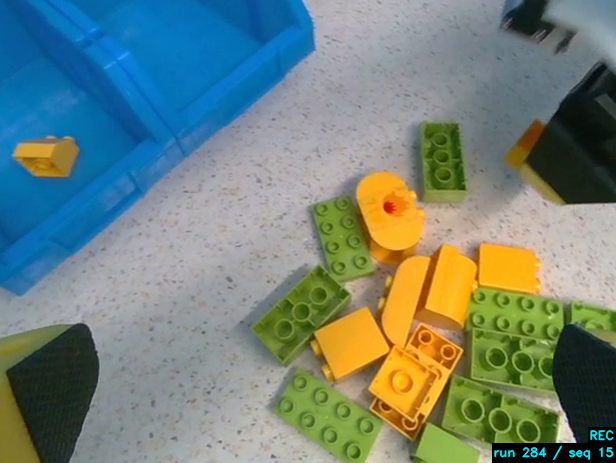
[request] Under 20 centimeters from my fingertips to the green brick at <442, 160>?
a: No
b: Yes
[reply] a
